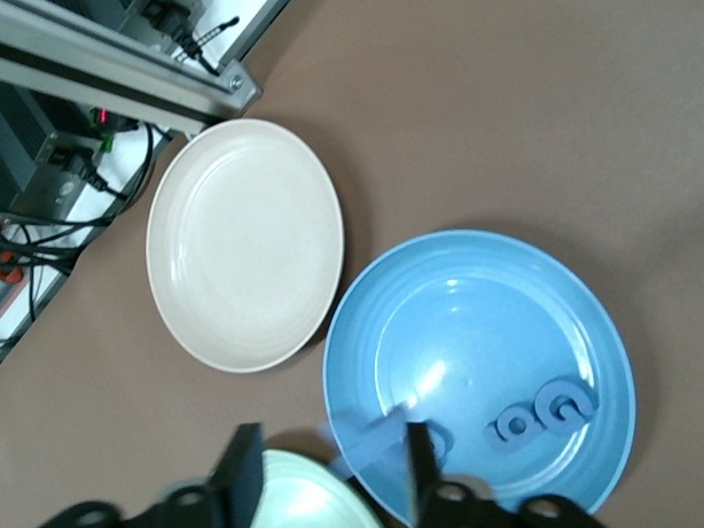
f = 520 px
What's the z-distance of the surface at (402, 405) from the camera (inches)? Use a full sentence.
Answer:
In this image, the depth of the surface at (402, 405) is roughly 14.3 inches.
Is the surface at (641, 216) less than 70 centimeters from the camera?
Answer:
yes
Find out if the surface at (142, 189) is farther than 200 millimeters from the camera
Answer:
yes
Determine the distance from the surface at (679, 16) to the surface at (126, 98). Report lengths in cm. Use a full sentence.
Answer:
A straight line from the surface at (679, 16) to the surface at (126, 98) would be 34.8 centimeters long.
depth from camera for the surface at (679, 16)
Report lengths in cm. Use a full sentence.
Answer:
The surface at (679, 16) appears at a camera distance of 28.6 centimeters.
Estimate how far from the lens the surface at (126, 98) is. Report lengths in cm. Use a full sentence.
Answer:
From the viewpoint of this photo, the surface at (126, 98) is 35.3 centimeters away.
